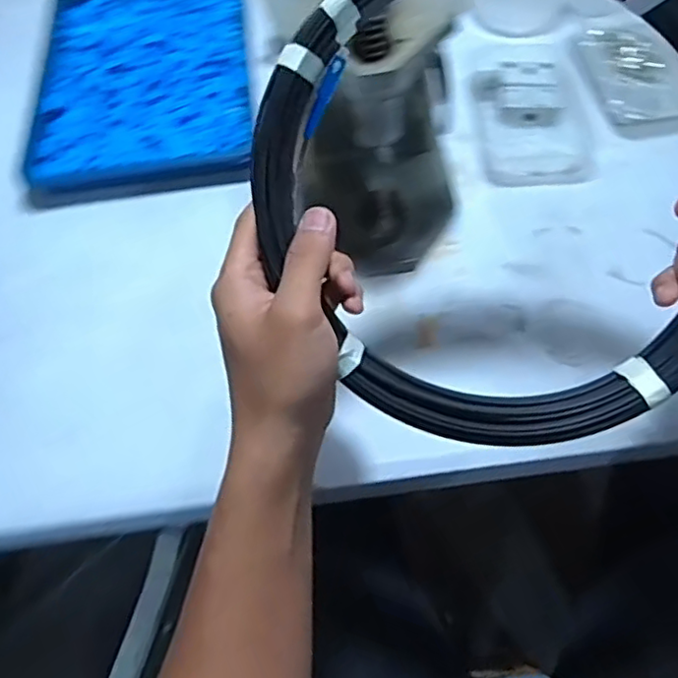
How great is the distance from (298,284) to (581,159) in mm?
440

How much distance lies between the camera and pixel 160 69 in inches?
27.26

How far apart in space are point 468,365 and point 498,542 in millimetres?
679

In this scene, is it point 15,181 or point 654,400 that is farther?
point 15,181

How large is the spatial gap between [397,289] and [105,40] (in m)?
0.470

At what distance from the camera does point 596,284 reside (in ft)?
1.805

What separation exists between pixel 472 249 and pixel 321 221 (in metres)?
0.295

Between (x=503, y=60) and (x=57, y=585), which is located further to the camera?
(x=57, y=585)

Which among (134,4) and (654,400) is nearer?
(654,400)

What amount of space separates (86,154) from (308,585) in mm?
505

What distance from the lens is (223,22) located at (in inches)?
27.74

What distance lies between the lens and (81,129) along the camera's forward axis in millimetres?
668

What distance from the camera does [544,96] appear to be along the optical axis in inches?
24.61

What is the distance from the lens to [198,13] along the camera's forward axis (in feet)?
2.348

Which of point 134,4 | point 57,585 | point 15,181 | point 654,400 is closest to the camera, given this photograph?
point 654,400

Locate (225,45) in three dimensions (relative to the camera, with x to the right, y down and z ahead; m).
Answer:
(-0.130, -0.347, 0.693)

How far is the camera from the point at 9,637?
117.6 centimetres

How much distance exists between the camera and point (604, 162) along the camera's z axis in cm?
61.1

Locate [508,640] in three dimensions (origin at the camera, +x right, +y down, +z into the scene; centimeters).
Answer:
(28.2, 47.0, 108.0)

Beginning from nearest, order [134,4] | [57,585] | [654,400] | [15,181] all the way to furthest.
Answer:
1. [654,400]
2. [15,181]
3. [134,4]
4. [57,585]

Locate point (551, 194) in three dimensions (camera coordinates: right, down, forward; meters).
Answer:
(0.218, -0.151, 0.601)

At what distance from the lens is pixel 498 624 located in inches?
42.85

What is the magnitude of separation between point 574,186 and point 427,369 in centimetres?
24.9
